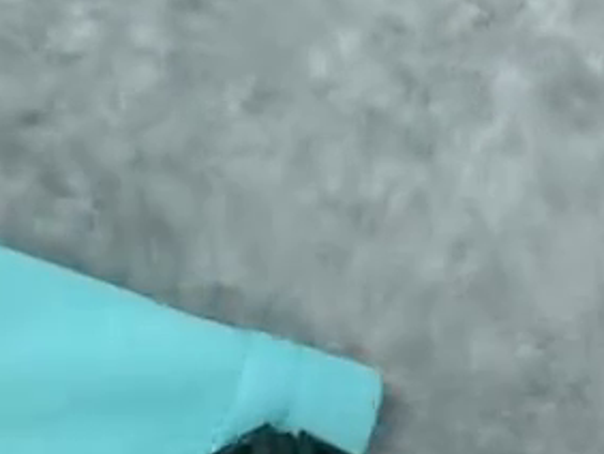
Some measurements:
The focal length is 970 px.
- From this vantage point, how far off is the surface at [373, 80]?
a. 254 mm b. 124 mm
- b.
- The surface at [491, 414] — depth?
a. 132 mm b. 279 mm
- a.
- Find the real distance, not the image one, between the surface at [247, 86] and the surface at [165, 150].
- 13 mm.
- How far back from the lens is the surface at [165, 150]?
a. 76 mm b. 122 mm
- b.
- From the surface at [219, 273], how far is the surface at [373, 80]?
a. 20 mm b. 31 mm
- b.
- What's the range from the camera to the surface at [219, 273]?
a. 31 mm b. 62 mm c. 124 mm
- c.
